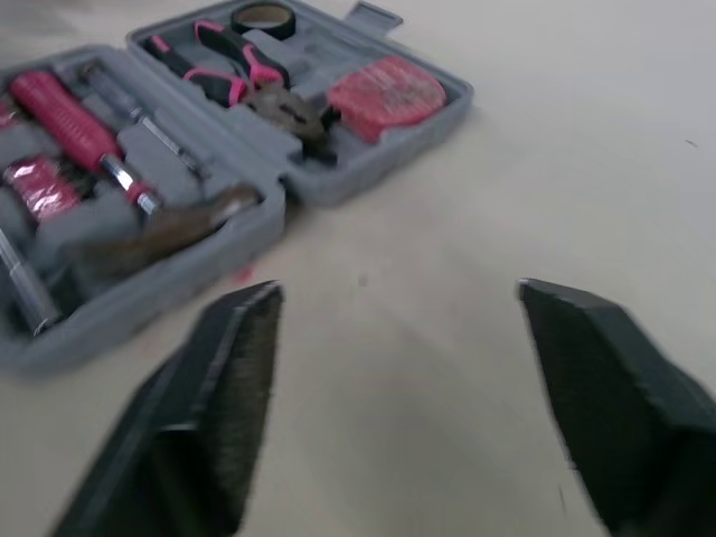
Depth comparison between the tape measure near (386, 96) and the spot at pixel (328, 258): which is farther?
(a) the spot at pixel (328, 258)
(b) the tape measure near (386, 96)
b
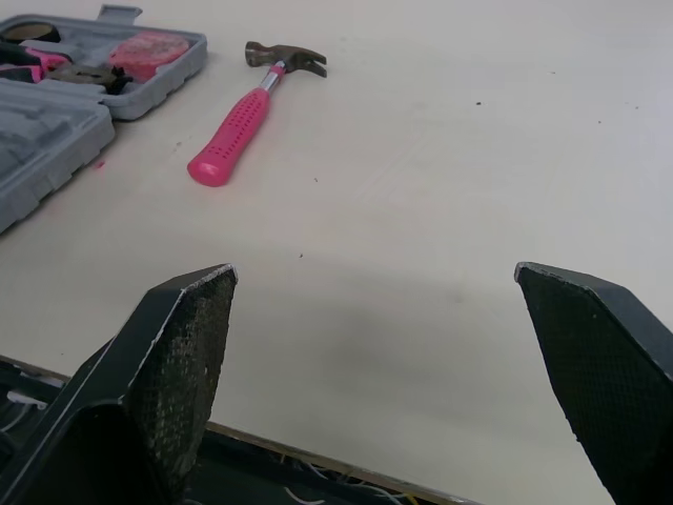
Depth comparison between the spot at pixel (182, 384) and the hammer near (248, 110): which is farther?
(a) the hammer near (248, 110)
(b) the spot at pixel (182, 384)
a
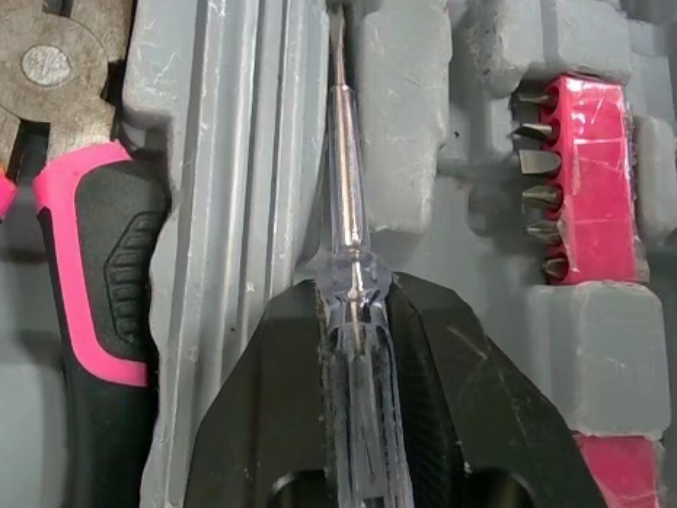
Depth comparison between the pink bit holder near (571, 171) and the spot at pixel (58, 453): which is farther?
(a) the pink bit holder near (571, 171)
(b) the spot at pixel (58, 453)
a
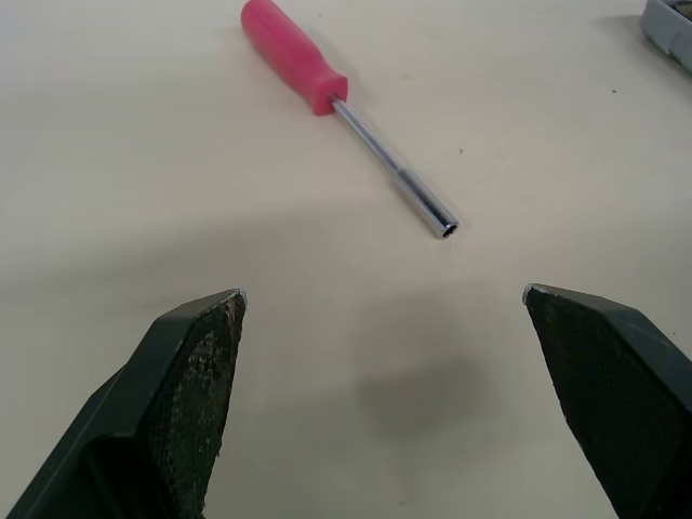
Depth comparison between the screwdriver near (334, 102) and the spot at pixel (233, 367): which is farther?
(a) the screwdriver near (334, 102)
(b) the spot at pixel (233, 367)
a
